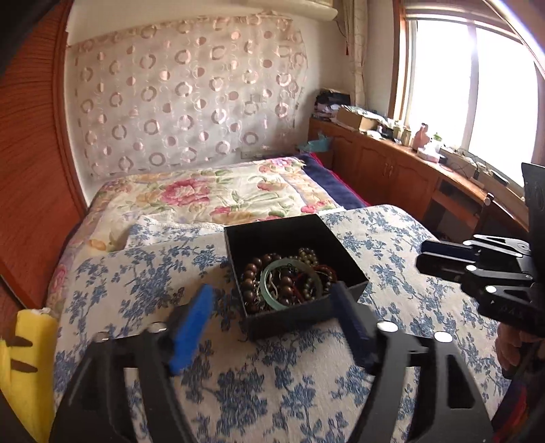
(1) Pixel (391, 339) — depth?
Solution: About 6 centimeters
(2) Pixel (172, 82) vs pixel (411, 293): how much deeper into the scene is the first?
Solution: About 108 centimeters
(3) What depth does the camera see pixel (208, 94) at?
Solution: About 153 centimeters
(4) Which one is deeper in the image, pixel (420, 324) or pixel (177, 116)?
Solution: Pixel (177, 116)
